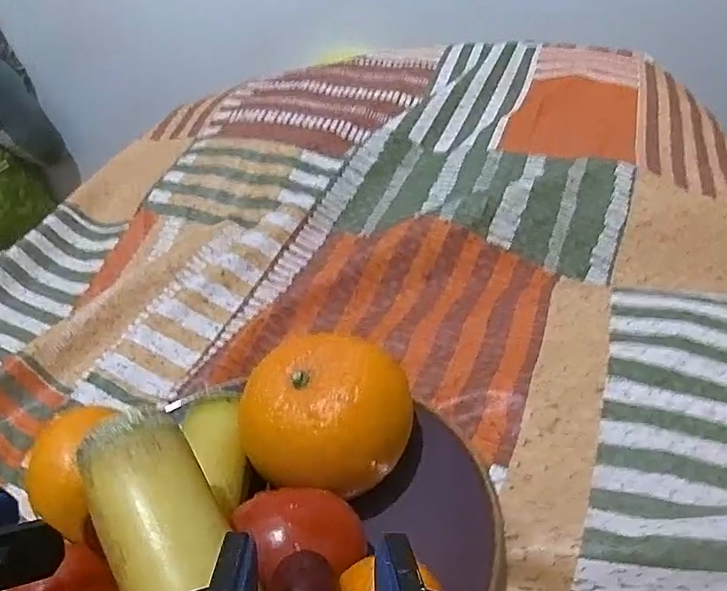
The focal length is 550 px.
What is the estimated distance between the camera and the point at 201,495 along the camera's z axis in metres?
0.143

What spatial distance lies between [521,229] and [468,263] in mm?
47

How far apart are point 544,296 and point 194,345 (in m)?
0.202

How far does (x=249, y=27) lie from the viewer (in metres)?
1.222

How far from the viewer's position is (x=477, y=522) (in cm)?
17.2

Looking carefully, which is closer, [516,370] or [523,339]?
[516,370]

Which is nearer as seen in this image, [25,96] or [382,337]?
[382,337]

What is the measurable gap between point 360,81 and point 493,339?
385 millimetres

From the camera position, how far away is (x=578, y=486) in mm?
191

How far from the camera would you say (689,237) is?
34.6 centimetres

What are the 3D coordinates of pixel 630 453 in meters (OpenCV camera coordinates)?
(0.110, 0.058, 0.199)

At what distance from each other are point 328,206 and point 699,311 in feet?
0.836

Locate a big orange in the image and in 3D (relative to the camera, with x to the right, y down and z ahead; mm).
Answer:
(325, 413), at (-13, 40, 186)

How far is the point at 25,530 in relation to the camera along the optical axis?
0.405 feet

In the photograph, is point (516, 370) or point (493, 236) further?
point (493, 236)

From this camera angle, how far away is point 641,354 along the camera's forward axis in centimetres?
23.7

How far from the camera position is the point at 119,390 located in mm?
284

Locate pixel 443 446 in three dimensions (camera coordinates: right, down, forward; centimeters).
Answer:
(3.2, 5.7, 20.6)
